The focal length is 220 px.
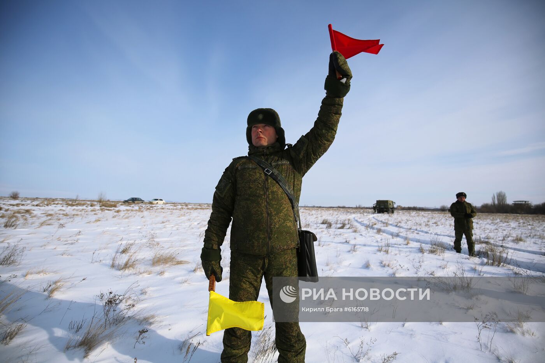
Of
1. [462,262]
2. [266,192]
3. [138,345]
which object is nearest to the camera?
[266,192]

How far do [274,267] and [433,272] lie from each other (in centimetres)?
405

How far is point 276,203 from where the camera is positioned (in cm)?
180

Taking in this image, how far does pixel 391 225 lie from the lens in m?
15.3

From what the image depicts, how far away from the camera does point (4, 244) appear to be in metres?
5.35

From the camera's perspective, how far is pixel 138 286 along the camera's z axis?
3.46 meters

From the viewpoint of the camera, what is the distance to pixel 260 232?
1.74 metres

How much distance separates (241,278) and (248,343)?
0.53 m

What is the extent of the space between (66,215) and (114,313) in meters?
13.8

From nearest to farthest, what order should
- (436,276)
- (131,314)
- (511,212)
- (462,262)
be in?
(131,314), (436,276), (462,262), (511,212)

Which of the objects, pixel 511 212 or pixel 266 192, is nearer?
pixel 266 192

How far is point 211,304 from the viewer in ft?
5.01

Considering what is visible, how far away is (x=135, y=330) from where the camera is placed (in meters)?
2.37

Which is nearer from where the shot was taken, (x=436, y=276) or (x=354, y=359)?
(x=354, y=359)

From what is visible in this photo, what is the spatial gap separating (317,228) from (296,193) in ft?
32.3

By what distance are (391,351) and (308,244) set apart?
55.9 inches

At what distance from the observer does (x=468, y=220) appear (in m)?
6.83

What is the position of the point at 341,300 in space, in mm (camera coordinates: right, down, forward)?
(1003, 1723, 3215)

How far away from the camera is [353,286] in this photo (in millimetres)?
3623

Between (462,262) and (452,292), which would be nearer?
(452,292)

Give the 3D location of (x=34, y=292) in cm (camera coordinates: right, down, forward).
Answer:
(-322, 150, 300)

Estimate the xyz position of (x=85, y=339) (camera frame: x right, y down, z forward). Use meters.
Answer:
(-1.75, 1.48, 2.07)

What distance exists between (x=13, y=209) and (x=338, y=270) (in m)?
19.3
